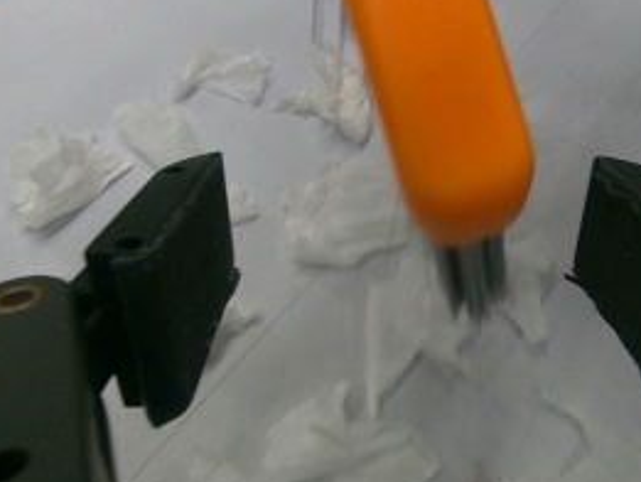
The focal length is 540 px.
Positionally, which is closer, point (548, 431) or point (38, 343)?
point (38, 343)

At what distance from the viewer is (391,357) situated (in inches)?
7.04

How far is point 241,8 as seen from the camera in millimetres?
315

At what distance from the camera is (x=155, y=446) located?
0.578 feet

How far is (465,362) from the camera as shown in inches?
7.00

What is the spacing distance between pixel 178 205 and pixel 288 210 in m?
0.132

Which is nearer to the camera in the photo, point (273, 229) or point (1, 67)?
point (273, 229)

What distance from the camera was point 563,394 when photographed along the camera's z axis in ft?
0.551

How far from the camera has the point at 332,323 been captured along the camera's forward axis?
0.635 feet

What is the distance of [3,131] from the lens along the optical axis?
10.67 inches

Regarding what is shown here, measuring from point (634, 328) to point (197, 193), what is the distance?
82mm

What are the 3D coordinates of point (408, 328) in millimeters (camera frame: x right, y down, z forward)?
(31, 30, 183)

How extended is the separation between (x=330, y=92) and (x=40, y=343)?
0.216 meters

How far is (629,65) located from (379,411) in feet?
0.719

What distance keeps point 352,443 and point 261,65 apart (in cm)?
20.0

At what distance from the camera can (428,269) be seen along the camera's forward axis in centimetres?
19.6

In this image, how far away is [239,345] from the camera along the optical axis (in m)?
0.193

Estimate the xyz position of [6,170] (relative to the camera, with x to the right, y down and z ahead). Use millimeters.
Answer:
(-139, -31, 252)

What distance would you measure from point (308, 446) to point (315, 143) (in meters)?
0.139

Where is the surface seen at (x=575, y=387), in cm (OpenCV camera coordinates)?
(8.5, 4.9, 16.9)

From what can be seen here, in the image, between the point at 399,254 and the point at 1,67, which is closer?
the point at 399,254

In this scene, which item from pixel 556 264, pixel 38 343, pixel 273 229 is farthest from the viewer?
pixel 273 229

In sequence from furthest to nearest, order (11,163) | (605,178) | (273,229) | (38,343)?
(11,163)
(273,229)
(605,178)
(38,343)
